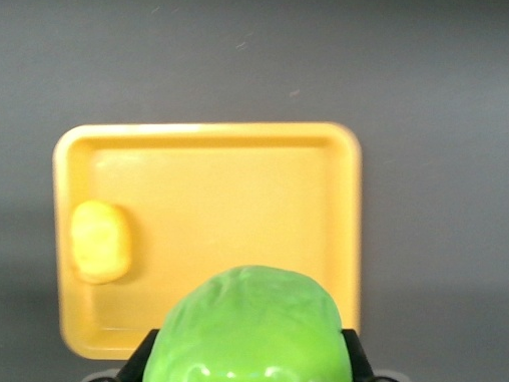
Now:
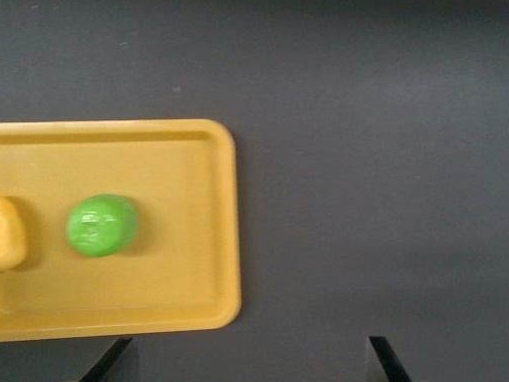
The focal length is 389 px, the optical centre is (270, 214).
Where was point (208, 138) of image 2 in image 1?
[328, 145]
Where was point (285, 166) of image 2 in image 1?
[410, 178]
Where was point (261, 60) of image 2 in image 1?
[387, 61]
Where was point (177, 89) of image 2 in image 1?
[296, 92]
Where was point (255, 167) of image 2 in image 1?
[376, 179]
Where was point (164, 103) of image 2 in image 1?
[281, 107]
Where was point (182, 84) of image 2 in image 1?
[301, 87]
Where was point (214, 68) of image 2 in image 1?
[336, 70]
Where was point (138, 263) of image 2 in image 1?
hidden
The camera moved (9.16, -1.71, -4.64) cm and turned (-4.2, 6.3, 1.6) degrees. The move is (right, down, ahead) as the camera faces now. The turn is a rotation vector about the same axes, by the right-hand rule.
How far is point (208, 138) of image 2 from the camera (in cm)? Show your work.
Match in image 1: (328, 145)
Lens distortion: small
Without the rotation = (328, 145) rotated by (4.2, -6.3, -1.6) degrees = (283, 115)
Shift in x = 283 - 208 = 75 px
Pixels from centre = 283 - 270 = 13 px
Depth = (focal length · move right - pixels from centre · move ahead) / shift = (389 · 9.16 - 13 · (-4.64)) / 75 = (3563.24 - (-60.32)) / 75 = 3623.56 / 75 = 48.3 cm
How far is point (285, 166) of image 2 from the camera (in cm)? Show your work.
Match in image 1: (410, 178)
Lens distortion: small
Without the rotation = (410, 178) rotated by (4.2, -6.3, -1.6) degrees = (363, 147)
Shift in x = 363 - 285 = 78 px
Pixels from centre = 363 - 270 = 93 px
Depth = (focal length · move right - pixels from centre · move ahead) / shift = (389 · 9.16 - 93 · (-4.64)) / 78 = (3563.24 - (-431.52)) / 78 = 3994.76 / 78 = 51.2 cm
